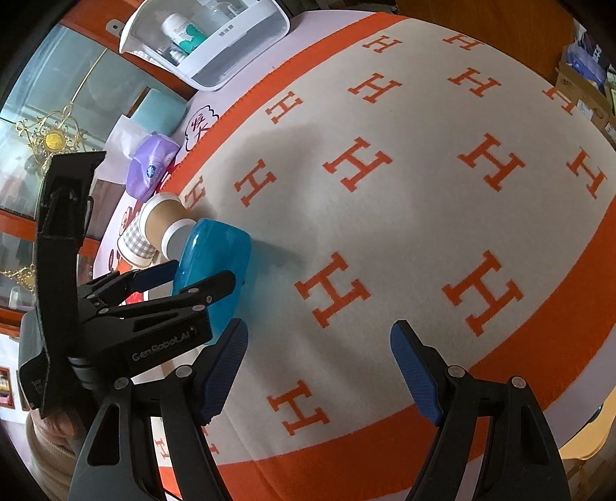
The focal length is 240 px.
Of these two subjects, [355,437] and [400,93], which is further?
[400,93]

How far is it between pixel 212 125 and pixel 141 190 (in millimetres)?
203

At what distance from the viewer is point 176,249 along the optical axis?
0.789 feet

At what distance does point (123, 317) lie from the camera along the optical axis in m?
0.094

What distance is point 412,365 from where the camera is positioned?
9.0cm

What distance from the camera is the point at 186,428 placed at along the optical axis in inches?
1.97

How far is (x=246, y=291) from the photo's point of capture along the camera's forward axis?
0.759 ft

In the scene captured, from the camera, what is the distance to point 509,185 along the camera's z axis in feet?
0.456

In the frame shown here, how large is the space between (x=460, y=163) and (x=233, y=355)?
21.5 centimetres

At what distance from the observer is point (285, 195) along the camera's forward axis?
0.761 feet

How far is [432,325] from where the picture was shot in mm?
153

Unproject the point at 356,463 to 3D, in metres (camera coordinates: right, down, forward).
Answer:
(0.034, 0.172, 0.150)

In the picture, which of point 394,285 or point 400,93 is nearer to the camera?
point 394,285

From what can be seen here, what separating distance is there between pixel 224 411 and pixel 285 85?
446 millimetres

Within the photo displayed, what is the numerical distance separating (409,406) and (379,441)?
4.2 centimetres

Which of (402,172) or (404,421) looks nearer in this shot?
(404,421)

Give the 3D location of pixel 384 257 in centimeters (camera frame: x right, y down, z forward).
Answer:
(5.1, -0.6, 17.8)

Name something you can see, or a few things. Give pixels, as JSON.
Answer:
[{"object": "blue cup", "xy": [216, 266]}, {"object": "white storage box", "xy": [216, 42]}]
